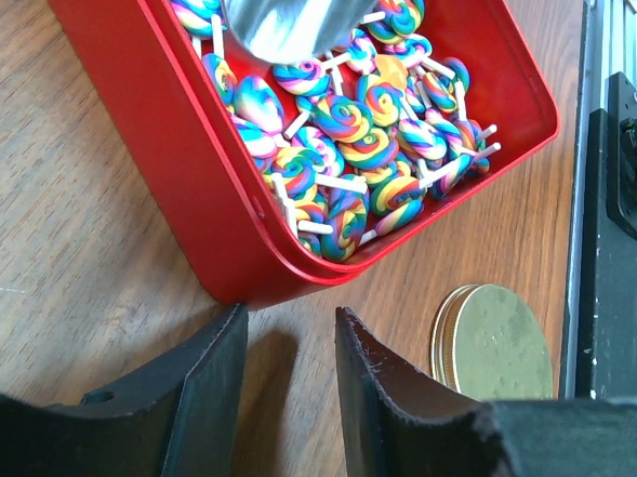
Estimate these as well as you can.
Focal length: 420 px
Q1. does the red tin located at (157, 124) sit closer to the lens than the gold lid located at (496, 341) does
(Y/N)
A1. Y

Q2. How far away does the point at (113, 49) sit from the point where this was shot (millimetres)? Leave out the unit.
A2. 128

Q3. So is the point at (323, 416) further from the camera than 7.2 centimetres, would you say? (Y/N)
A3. Y

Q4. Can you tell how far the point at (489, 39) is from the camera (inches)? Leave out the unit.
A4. 8.7

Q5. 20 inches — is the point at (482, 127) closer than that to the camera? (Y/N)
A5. Y

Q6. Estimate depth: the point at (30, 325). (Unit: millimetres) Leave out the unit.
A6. 118

